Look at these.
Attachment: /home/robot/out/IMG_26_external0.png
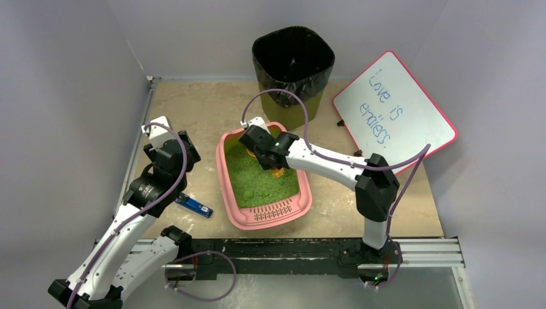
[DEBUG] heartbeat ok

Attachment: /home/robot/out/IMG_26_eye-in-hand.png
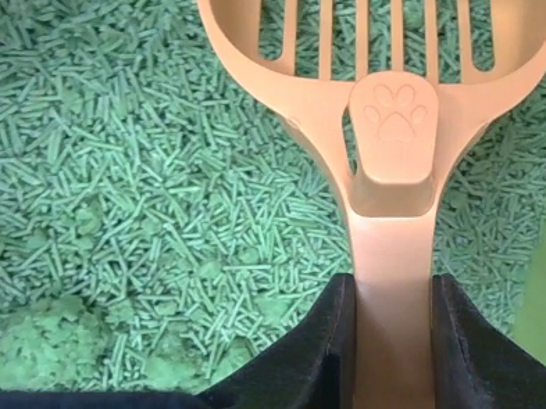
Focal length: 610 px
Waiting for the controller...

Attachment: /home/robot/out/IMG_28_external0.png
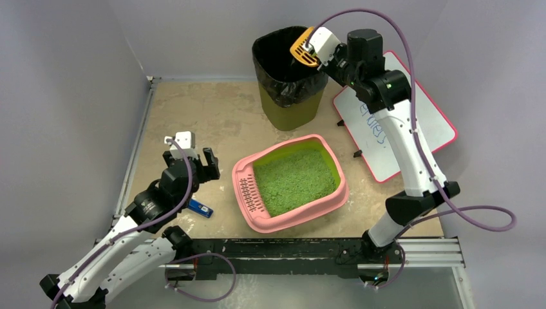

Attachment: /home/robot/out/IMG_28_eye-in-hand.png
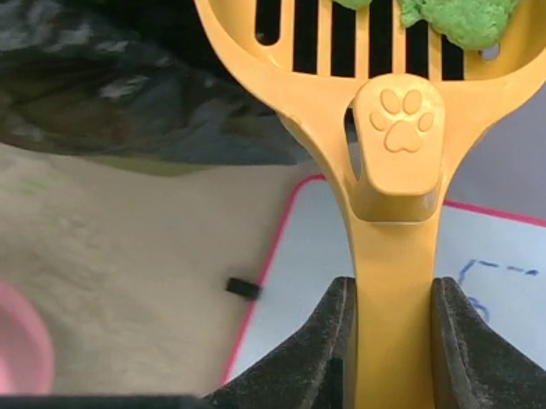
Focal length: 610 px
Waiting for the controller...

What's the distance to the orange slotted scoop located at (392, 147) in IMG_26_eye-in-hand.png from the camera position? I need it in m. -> 0.128 metres
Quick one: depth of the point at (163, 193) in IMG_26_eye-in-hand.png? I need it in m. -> 0.230 metres
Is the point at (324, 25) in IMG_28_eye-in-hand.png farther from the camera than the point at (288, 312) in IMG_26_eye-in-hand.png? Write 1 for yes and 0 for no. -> 0
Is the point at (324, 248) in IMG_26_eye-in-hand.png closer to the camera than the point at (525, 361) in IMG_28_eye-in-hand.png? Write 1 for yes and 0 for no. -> 0
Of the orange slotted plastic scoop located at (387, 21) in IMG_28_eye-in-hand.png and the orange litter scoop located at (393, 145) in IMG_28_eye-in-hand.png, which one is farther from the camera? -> the orange slotted plastic scoop
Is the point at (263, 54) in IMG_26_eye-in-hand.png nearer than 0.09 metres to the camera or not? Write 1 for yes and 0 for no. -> 0
